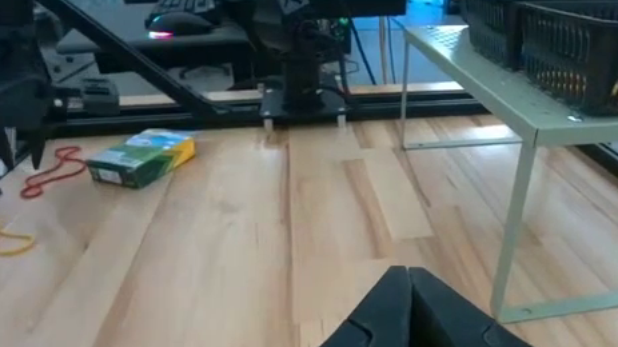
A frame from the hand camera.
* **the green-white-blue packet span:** 12 centimetres
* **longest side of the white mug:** Not visible
